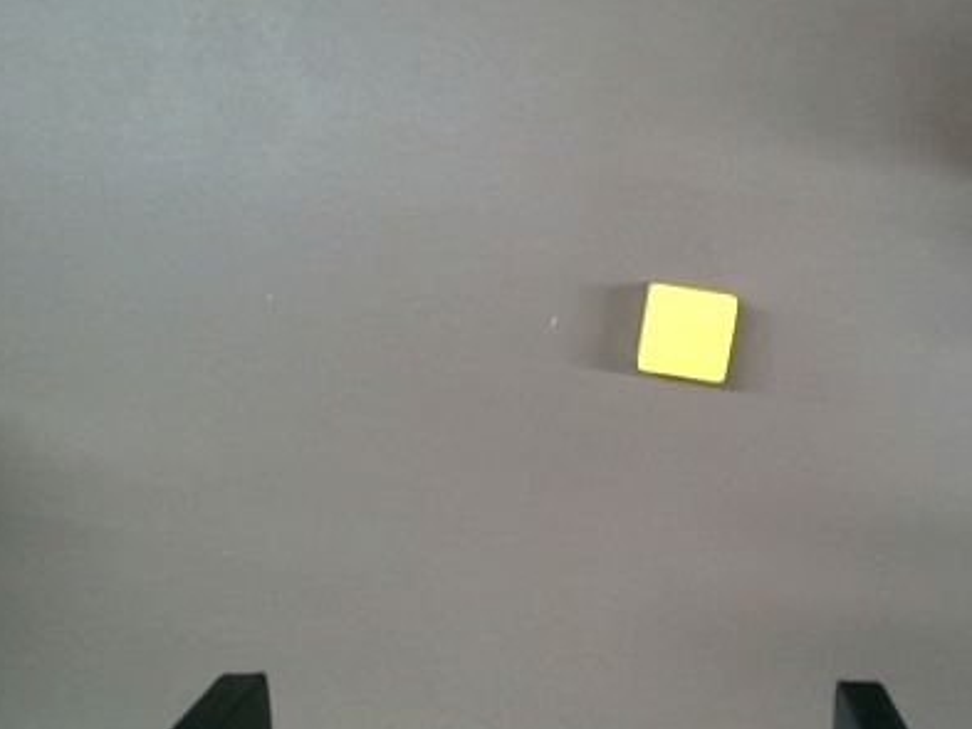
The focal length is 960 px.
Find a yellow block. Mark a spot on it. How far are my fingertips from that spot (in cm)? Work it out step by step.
Where the fingertips would meet: pixel (561, 705), depth ≈ 16.4 cm
Yellow block: pixel (686, 329), depth ≈ 53.7 cm
Ahead = object depth - fingertip depth = 53.7 - 16.4 = 37.3 cm
Right of the fingertips ≈ 4.5 cm
Down from the fingertips ≈ -7.5 cm
Straight-line distance = √(ahead² + right² + down²) = √(37.3² + 4.5² + (-7.5)²) = 38.3 cm
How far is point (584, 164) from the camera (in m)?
0.577
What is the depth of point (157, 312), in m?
0.586
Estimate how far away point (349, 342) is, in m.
0.588
